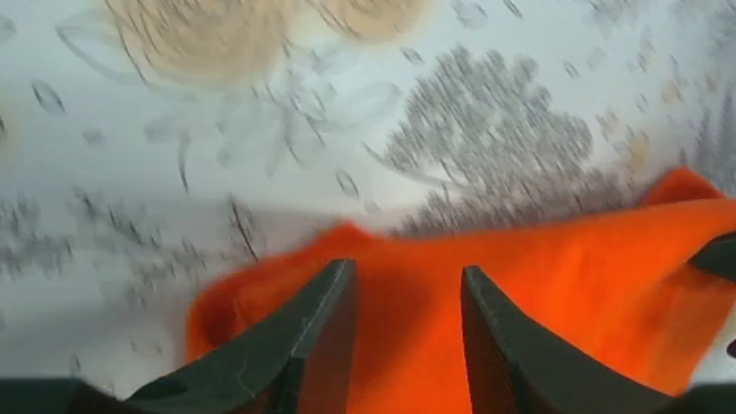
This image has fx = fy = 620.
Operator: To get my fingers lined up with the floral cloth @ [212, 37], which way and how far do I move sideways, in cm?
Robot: left 4.0 cm
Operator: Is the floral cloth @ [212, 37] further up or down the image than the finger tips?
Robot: up
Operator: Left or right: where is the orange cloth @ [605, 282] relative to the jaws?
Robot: right
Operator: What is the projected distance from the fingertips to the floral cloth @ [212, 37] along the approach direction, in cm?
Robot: about 2.6 cm
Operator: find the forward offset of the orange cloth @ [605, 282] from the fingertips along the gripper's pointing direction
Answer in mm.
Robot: about 34 mm
